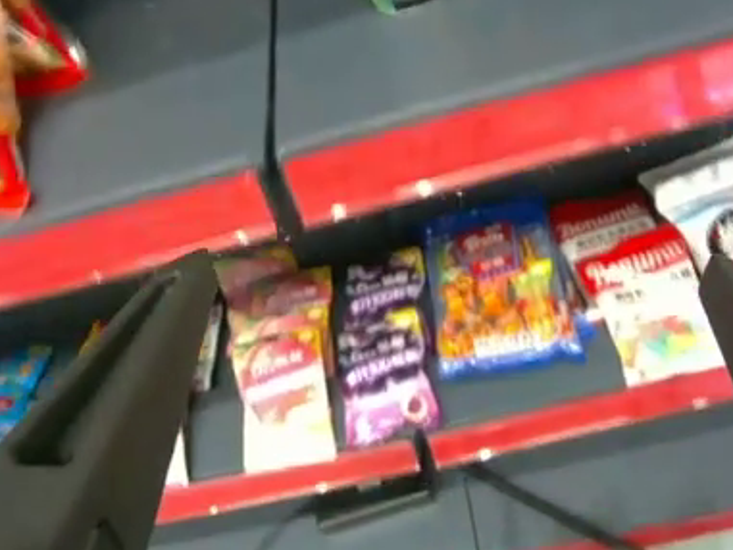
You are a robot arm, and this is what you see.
How far does the camera sit from point (x=533, y=152)? Tell me briefly. -> About 365 mm from the camera.
Depth estimate for point (x=668, y=377), please. Tell me briefly. -> Close to 633 mm.
How far away does point (x=360, y=402) sit from the point where this was shot? Tell me briefly. -> 709 mm from the camera.
Is point (x=497, y=343) more than 2000 mm from where the picture was taken? (yes/no) -> No
the depth at point (x=493, y=118)? Tell me briefly. -> I'd say 360 mm.
What's the distance from my viewpoint to point (x=291, y=195)? Tell me briefly. -> Around 400 mm.
camera to point (x=333, y=368) distance pls
Tell me briefly. -> Maybe 759 mm.
Tell me how far it is between point (x=493, y=118) and point (x=333, y=368). Tell me briefly. -> 460 mm
